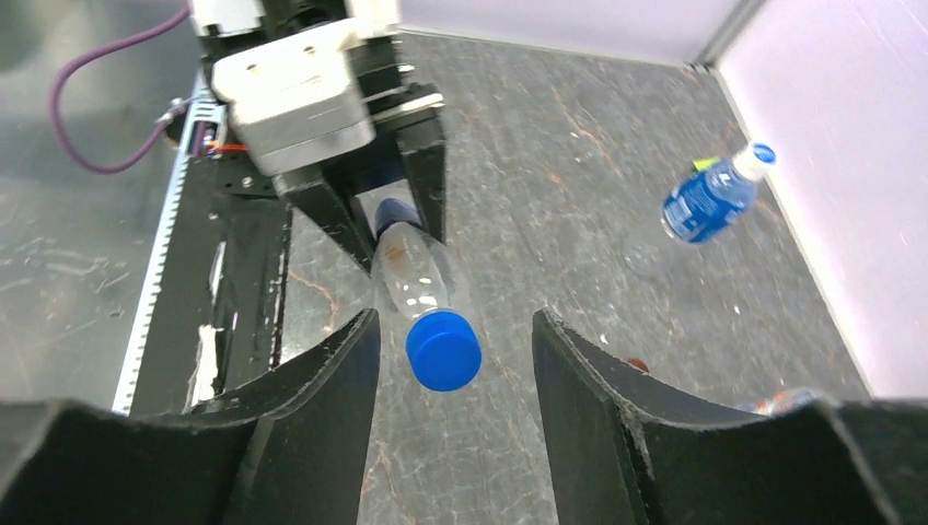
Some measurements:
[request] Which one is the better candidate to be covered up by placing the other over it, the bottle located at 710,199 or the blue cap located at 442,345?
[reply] the blue cap
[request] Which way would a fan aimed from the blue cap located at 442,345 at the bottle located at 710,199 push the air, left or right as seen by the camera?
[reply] right
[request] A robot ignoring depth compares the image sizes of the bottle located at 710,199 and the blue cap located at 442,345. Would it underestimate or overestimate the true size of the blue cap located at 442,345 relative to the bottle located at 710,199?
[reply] overestimate
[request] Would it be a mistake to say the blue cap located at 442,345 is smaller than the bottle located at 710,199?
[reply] no
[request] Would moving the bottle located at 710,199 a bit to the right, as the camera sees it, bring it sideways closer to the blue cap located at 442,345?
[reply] no
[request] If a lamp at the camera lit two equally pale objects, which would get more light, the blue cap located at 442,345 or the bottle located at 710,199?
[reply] the blue cap
